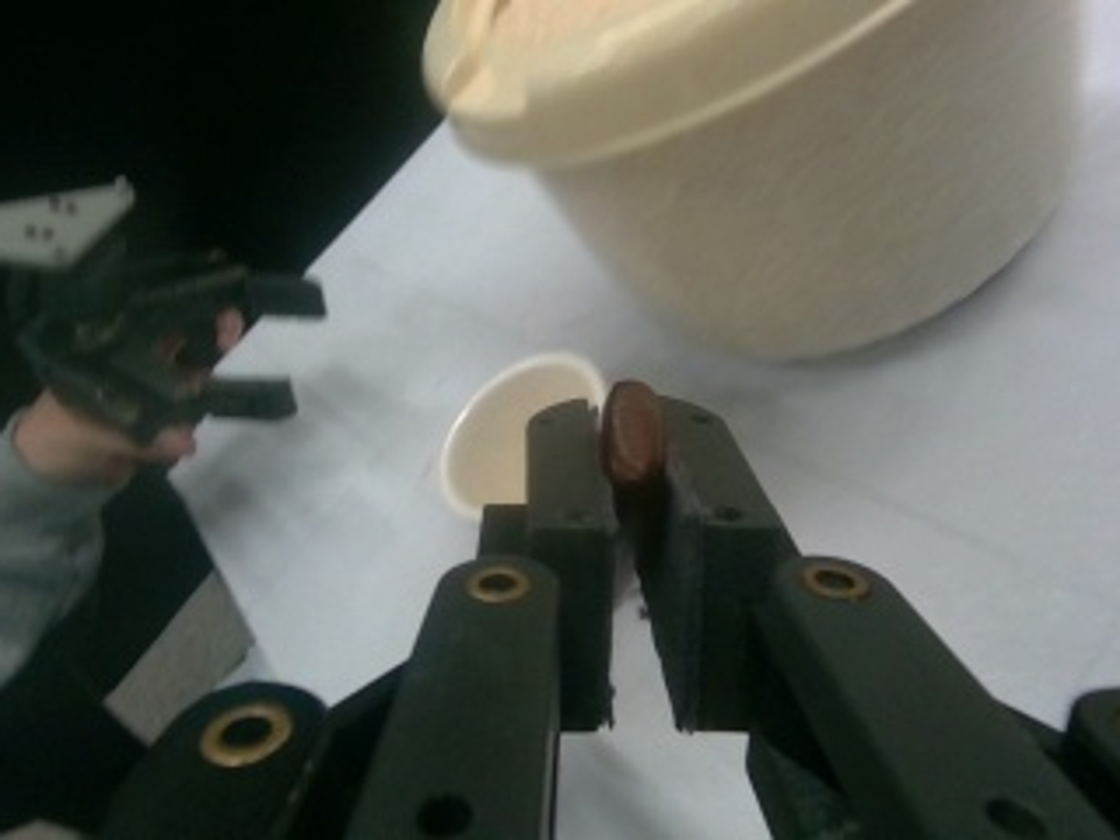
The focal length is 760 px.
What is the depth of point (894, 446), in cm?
24.8
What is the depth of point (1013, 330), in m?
0.248
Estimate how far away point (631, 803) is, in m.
0.229
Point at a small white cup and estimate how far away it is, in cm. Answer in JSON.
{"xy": [554, 376], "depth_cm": 25.8}
